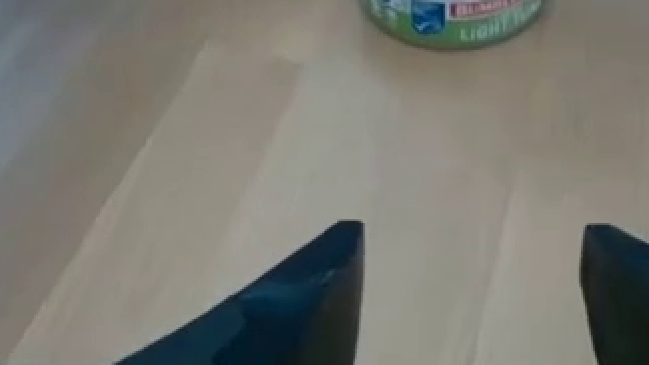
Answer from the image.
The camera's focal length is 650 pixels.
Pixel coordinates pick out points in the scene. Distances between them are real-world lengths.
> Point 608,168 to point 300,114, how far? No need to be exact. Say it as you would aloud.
Eleven centimetres.
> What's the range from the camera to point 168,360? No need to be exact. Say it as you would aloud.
Six centimetres.
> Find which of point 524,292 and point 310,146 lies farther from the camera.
Point 310,146.
